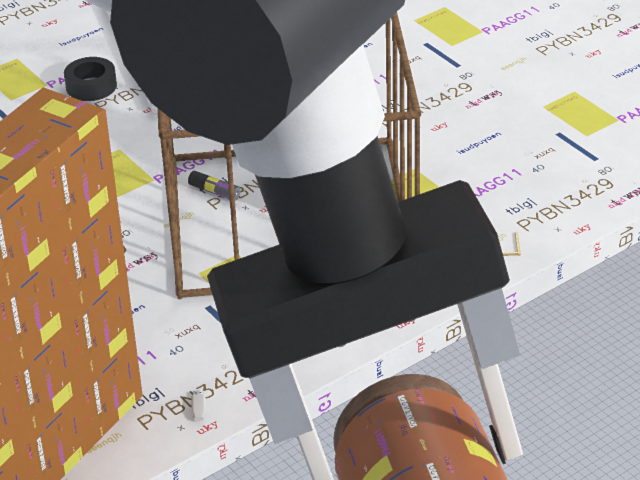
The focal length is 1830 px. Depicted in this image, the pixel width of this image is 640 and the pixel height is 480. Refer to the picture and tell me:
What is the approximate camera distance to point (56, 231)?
1300 millimetres

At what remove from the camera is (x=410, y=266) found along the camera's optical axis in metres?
0.82

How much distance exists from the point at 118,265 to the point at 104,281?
18 mm

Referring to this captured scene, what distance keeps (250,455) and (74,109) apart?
1.41 metres

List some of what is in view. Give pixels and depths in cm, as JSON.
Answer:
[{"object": "plug", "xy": [198, 405], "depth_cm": 146.5}]

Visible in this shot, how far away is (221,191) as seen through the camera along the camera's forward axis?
167.6 cm

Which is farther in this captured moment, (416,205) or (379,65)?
(379,65)

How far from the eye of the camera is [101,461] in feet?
4.69

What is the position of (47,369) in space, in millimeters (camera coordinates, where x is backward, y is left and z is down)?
(-1348, 201, 95)

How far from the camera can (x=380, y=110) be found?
79.4 centimetres

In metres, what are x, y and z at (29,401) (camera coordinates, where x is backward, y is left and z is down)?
(-1.341, 0.213, 0.118)

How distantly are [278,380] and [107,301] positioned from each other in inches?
21.77

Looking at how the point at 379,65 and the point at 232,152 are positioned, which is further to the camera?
the point at 379,65

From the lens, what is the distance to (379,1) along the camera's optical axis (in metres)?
0.76

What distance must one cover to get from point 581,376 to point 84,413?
146.7 cm

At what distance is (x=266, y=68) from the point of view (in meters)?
0.72

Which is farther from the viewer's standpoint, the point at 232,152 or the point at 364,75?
the point at 232,152

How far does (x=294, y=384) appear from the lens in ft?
2.82
